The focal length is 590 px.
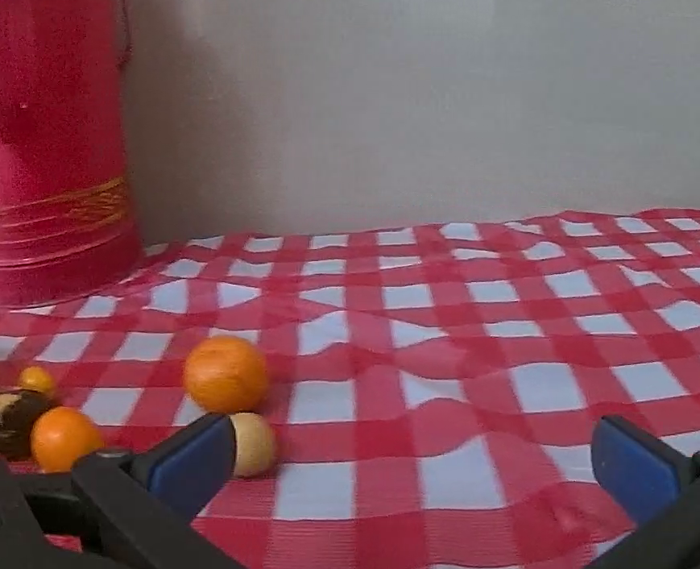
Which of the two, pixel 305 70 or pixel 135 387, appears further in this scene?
pixel 305 70

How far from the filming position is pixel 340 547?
195mm

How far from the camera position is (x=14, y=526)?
0.222 ft

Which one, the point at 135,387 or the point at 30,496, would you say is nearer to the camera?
the point at 30,496

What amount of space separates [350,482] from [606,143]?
43.5cm

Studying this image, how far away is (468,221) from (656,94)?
0.224 meters

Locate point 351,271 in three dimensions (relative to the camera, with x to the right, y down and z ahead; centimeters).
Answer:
(0.1, -1.0, 43.5)

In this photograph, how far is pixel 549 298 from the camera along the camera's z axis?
37.2cm

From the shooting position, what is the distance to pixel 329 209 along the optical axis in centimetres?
54.6

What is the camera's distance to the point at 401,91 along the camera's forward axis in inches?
20.05

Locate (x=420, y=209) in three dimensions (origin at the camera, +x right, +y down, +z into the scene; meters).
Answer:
(0.064, -0.068, 0.546)

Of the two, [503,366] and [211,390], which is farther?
[503,366]

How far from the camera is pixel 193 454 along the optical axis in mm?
114

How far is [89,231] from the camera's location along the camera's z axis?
1.390ft

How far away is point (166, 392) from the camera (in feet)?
0.983

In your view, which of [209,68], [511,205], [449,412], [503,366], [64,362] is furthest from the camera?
[511,205]

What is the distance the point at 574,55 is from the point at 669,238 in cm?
18.8

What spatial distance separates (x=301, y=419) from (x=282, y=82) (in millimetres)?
338

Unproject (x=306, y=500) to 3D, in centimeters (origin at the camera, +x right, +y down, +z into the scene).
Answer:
(-1.8, 8.2, 21.9)

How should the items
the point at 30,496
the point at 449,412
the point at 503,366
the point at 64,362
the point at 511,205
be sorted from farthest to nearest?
the point at 511,205, the point at 64,362, the point at 503,366, the point at 449,412, the point at 30,496

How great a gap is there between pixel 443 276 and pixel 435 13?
240 mm

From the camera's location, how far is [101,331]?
1.212 feet

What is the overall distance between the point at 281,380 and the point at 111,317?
15.5 cm
